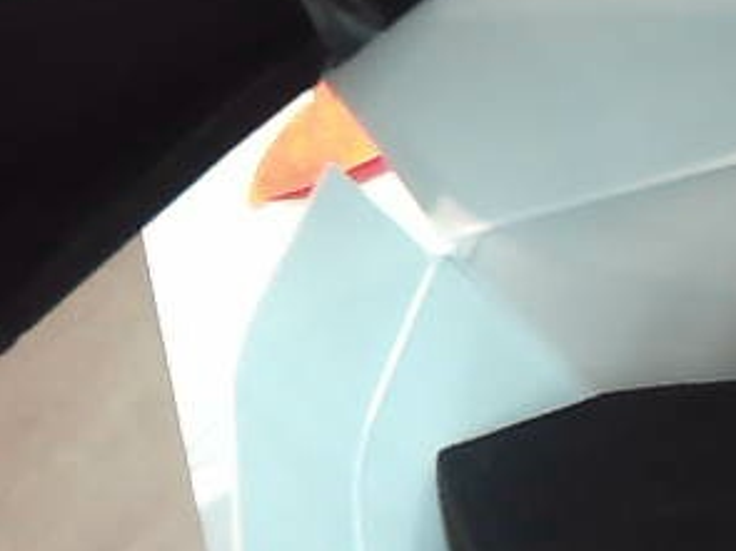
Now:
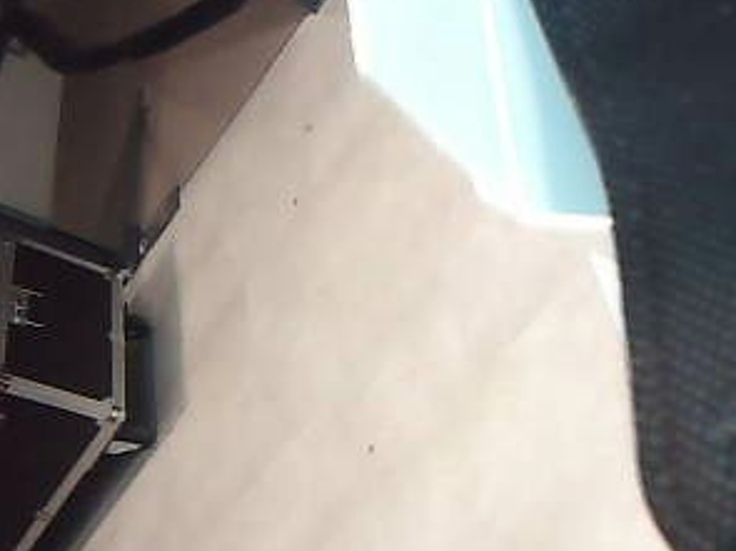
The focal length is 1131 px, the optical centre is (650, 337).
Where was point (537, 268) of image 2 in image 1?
[124, 507]
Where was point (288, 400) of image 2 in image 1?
out of view
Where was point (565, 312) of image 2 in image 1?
out of view
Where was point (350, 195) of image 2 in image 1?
out of view
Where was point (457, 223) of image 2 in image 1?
[38, 445]
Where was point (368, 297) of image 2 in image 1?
out of view
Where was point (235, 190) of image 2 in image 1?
out of view
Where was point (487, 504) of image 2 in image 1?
out of view
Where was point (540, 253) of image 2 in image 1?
[131, 491]
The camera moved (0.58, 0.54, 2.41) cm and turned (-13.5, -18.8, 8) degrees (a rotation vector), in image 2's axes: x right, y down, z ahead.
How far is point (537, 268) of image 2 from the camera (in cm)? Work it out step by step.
Same point in image 1: (124, 507)
Lens distortion: small
Corrected for the turn = (124, 507) rotated by (13.5, 18.8, -8) degrees = (540, 275)
Disparity in y = 275 - 268 = 7 px, too small to triangulate
Depth ~ 183.7 cm
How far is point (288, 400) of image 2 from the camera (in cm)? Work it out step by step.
Same point in image 1: out of view, so can't triangulate
Depth ~ 234.5 cm
